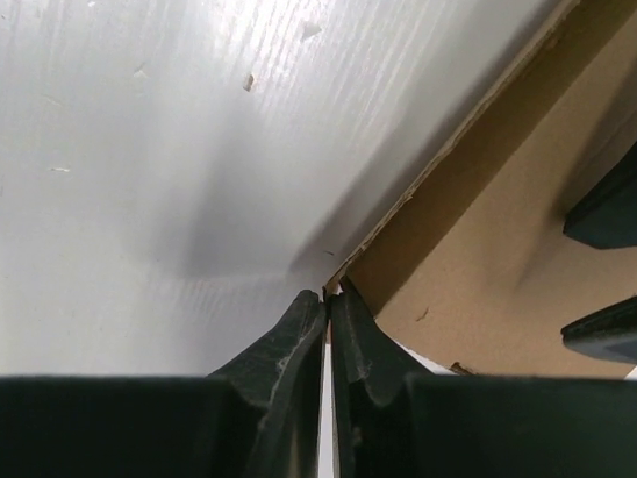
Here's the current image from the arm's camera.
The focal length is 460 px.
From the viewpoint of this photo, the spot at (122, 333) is 15.3 centimetres away.
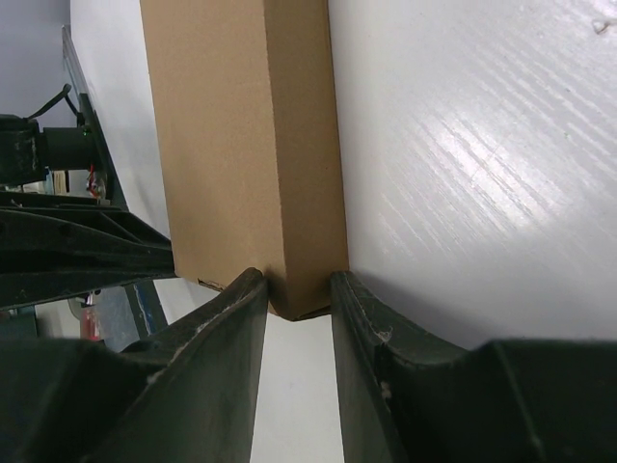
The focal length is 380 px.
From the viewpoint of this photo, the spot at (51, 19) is 67.2 centimetres away.
